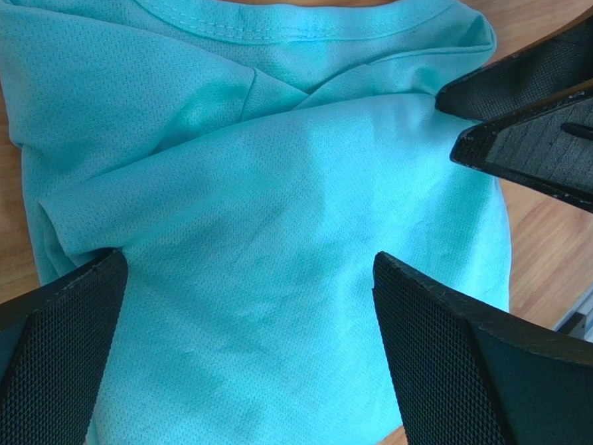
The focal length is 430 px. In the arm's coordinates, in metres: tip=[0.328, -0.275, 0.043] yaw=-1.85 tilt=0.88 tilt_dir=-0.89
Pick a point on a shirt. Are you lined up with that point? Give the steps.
Shirt: at (248, 166)
Going straight down, the gripper lands at: (226, 255)
Offset right in the picture ~ 0.008 m
Offset up in the picture ~ 0.033 m
Picture right, in the arm's axes = (cos(yaw), sin(yaw)) = (cos(-1.85), sin(-1.85)) = (-0.276, -0.961)
Picture up, in the arm's axes = (-sin(yaw), cos(yaw)) = (0.961, -0.276)
Move = offset right * picture right + offset up * picture up = 0.008 * (-0.276, -0.961) + 0.033 * (0.961, -0.276) = (0.030, -0.017) m
Goal = tip + move = (0.328, -0.275) + (0.030, -0.017) = (0.358, -0.292) m
Length of the move = sqrt(0.030**2 + (-0.017)**2) = 0.034 m
Lined up (within 0.02 m)? 0.034 >= 0.02, so no
